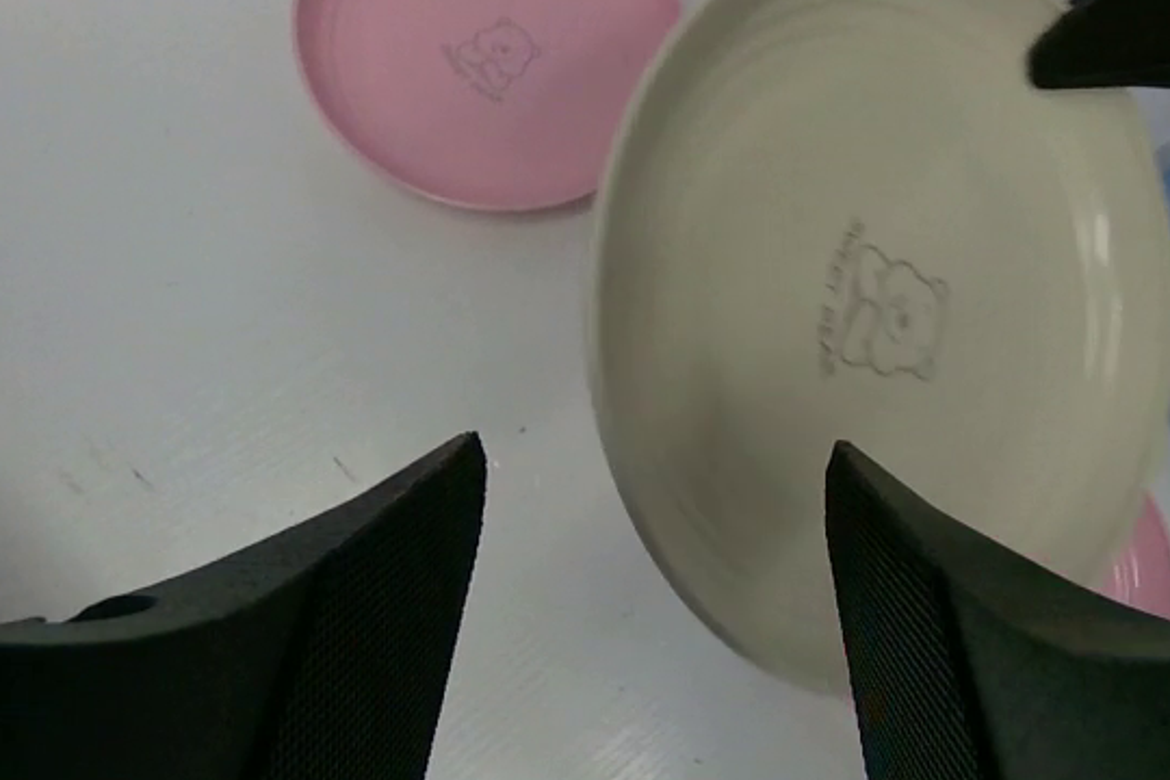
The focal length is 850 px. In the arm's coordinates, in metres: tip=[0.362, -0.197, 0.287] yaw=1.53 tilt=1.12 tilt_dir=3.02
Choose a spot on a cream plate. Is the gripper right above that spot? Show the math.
Cream plate: at (891, 248)
Where the gripper would land: (623, 472)
Gap right in the picture ≈ 0.072 m
Gap up in the picture ≈ 0.064 m
Picture right, in the arm's axes = (cos(yaw), sin(yaw)) = (cos(1.53), sin(1.53)) = (0.041, 0.999)
Picture up, in the arm's axes = (-sin(yaw), cos(yaw)) = (-0.999, 0.041)
Move = gap right · picture right + gap up · picture up = 0.072 · (0.041, 0.999) + 0.064 · (-0.999, 0.041) = (-0.061, 0.075) m
Goal = tip + move = (0.362, -0.197) + (-0.061, 0.075) = (0.301, -0.122) m
Length of the move = √((-0.061)² + 0.075²) = 0.097 m
Lined up (within 0.02 m)? 0.097 ≥ 0.02, so no
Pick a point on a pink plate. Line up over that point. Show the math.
Pink plate: at (486, 9)
Where the gripper would land: (623, 472)
Gap right in the picture ≈ -0.060 m
Gap up in the picture ≈ 0.265 m
Picture right, in the arm's axes = (cos(yaw), sin(yaw)) = (cos(1.53), sin(1.53)) = (0.041, 0.999)
Picture up, in the arm's axes = (-sin(yaw), cos(yaw)) = (-0.999, 0.041)
Move = gap right · picture right + gap up · picture up = -0.060 · (0.041, 0.999) + 0.265 · (-0.999, 0.041) = (-0.267, -0.049) m
Goal = tip + move = (0.362, -0.197) + (-0.267, -0.049) = (0.095, -0.246) m
Length of the move = √((-0.267)² + (-0.049)²) = 0.271 m
Lined up already (within 0.02 m)? 0.271 ≥ 0.02, so no
